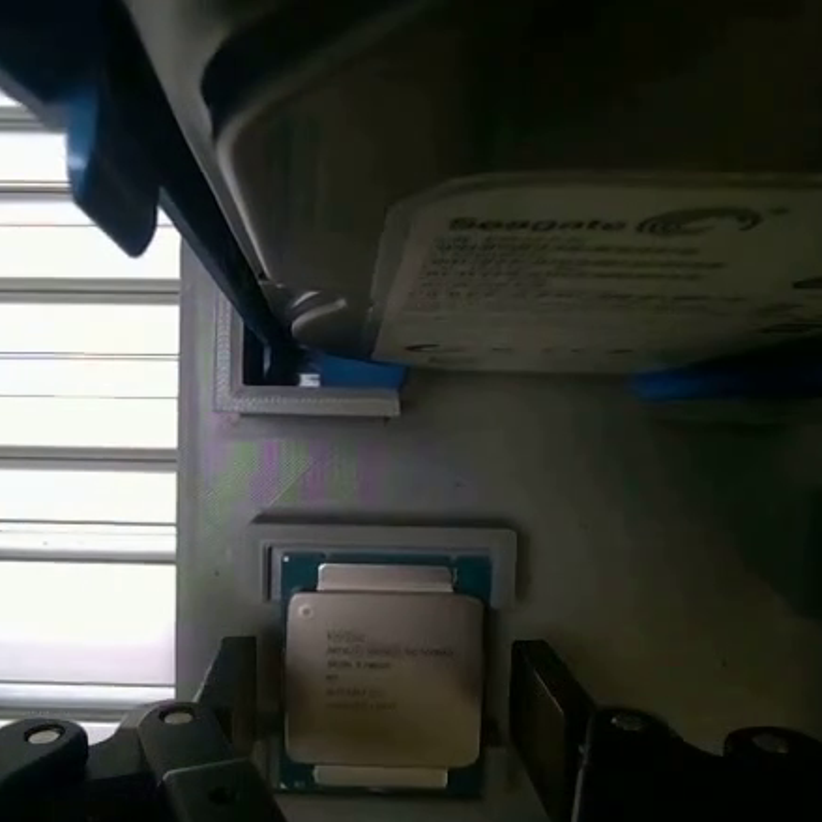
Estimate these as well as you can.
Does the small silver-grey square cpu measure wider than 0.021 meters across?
Yep.

